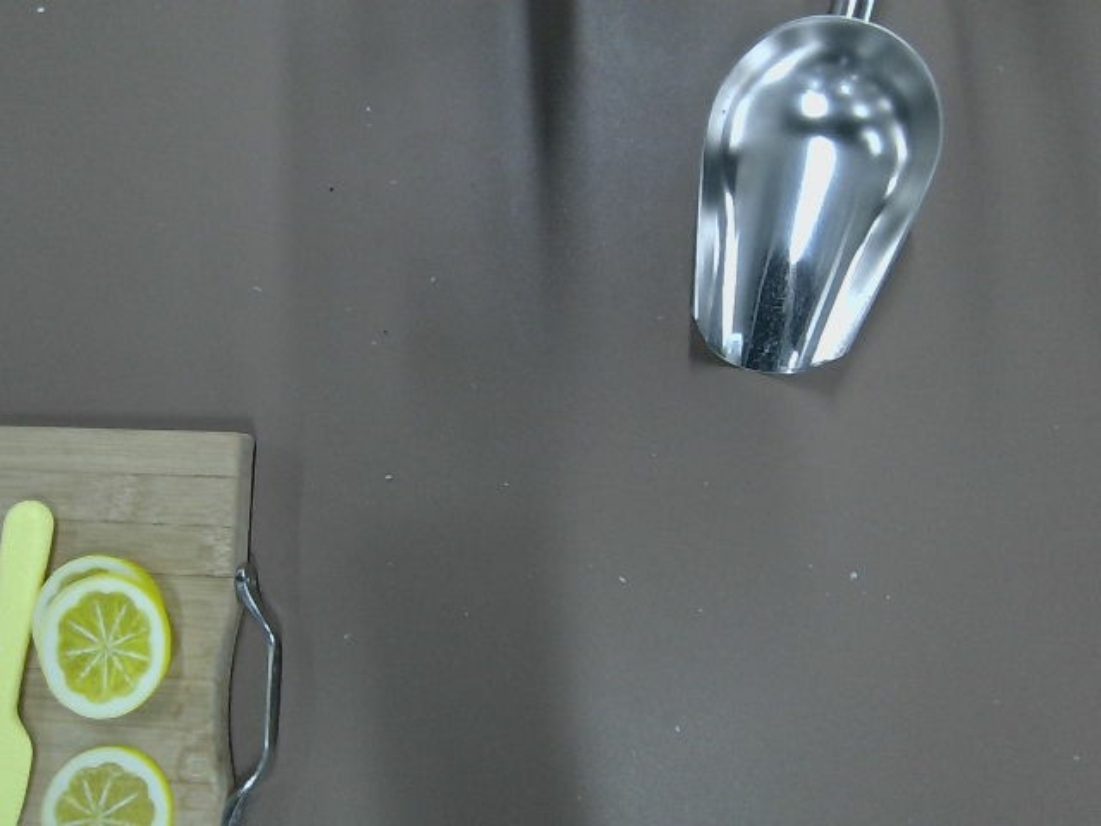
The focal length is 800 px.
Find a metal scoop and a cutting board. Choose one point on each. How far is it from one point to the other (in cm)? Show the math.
Metal scoop: at (823, 128), depth ≈ 35.0 cm
Cutting board: at (150, 498), depth ≈ 36.2 cm
Difference in the image plane ≈ 34.4 cm
Depth difference = 36.2 - 35.0 = 1.2 cm
Distance = √(difference in the image plane² + depth difference²) = √(34.4² + 1.2²) = 34.4 cm
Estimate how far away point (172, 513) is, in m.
0.360
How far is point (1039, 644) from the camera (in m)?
0.349
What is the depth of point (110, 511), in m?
0.362
